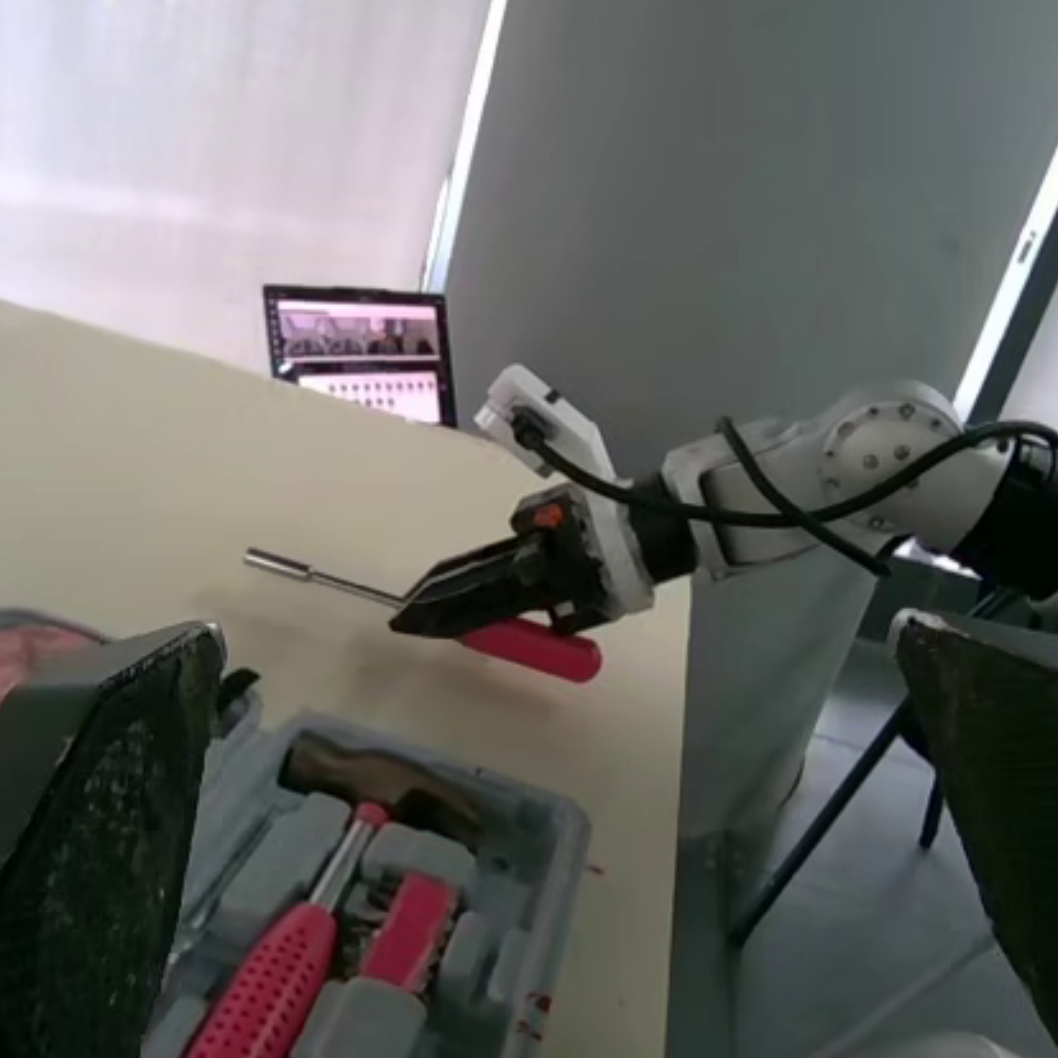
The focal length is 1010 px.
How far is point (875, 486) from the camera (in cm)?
38.3
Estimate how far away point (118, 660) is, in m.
0.083
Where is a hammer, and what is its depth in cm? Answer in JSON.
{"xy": [361, 775], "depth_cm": 33.9}
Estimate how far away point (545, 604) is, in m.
0.432
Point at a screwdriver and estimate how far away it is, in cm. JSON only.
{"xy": [514, 640], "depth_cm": 44.8}
